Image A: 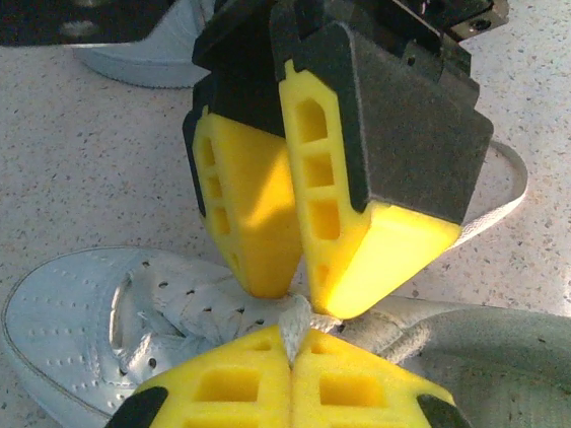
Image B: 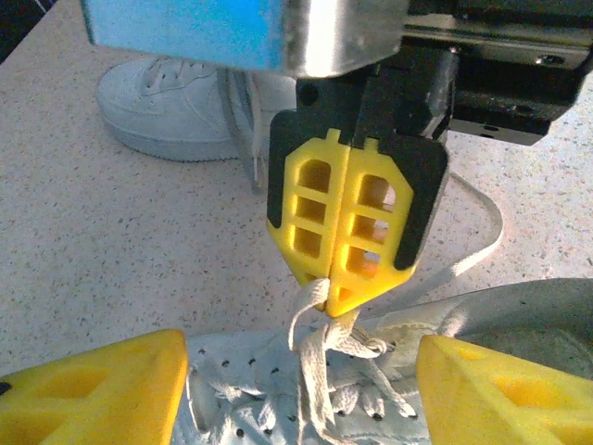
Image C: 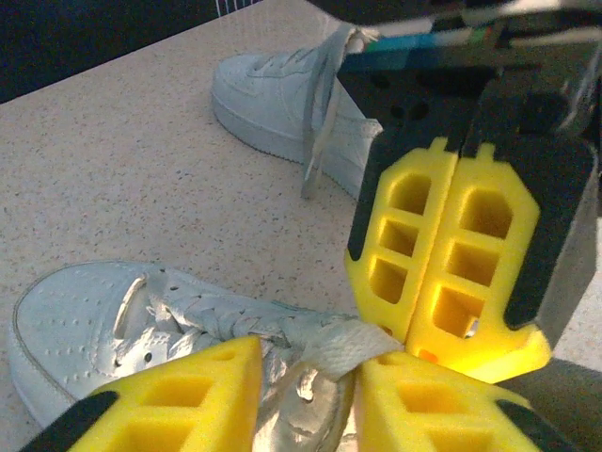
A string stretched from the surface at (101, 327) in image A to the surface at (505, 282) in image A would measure 20.1 cm.
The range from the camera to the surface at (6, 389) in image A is 21.7 cm.
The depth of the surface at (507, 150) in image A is 24.9 cm.
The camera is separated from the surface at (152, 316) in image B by 25.6 cm.
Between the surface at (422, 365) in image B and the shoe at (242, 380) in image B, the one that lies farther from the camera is the shoe at (242, 380) in image B.
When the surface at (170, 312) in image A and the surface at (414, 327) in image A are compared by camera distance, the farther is the surface at (170, 312) in image A.
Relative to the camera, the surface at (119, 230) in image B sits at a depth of 29.5 cm.
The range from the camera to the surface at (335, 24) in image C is 55.4 cm.
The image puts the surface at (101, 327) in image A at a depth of 15.8 cm.
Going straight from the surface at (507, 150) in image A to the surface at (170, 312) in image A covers 22.4 cm.
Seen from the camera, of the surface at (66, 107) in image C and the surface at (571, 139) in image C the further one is the surface at (66, 107) in image C.
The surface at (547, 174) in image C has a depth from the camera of 7.2 cm.
